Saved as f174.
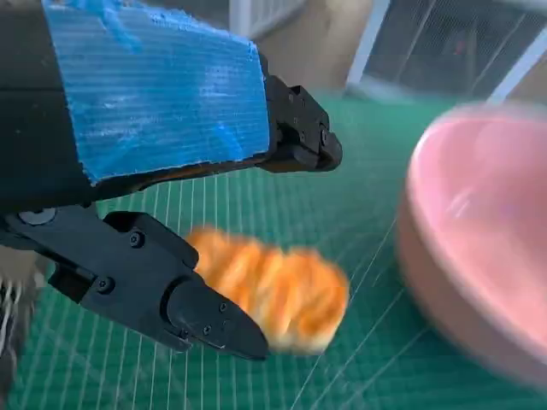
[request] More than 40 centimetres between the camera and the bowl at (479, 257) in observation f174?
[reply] Nope
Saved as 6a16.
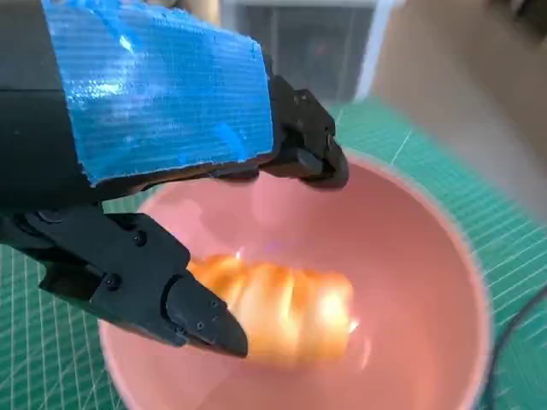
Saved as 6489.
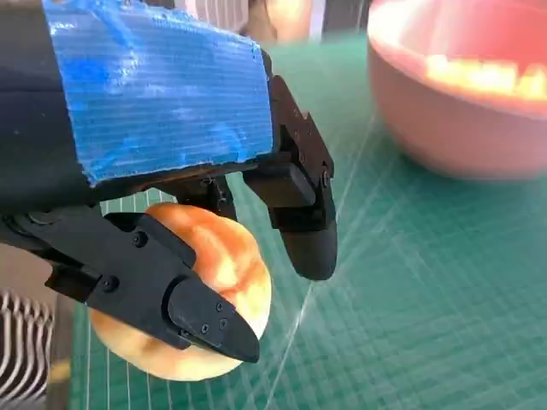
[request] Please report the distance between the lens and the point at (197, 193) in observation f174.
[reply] From where the picture was taken, the point at (197, 193) in observation f174 is about 28 centimetres away.
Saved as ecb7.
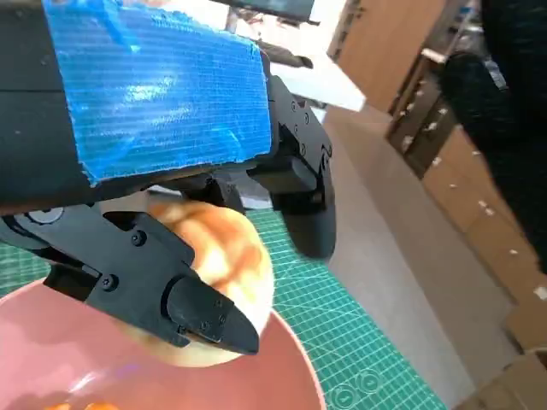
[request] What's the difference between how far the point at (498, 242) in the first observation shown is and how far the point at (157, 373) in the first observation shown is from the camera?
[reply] The point at (498, 242) in the first observation shown is farther from the camera than the point at (157, 373) in the first observation shown by 8 centimetres.
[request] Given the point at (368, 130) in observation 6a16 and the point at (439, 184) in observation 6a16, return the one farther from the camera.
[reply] Of the pair the point at (368, 130) in observation 6a16 and the point at (439, 184) in observation 6a16, the one farther out is the point at (368, 130) in observation 6a16.
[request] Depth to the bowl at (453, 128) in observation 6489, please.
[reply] The estimated depth of the bowl at (453, 128) in observation 6489 from the camera is 20 centimetres.
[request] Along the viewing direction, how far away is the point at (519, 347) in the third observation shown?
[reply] The distance from the camera to the point at (519, 347) in the third observation shown is 19 centimetres.
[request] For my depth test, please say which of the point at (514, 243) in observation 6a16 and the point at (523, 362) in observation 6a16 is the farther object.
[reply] Comparing how far the point at (514, 243) in observation 6a16 and the point at (523, 362) in observation 6a16 are from the camera, the farther is the point at (514, 243) in observation 6a16.
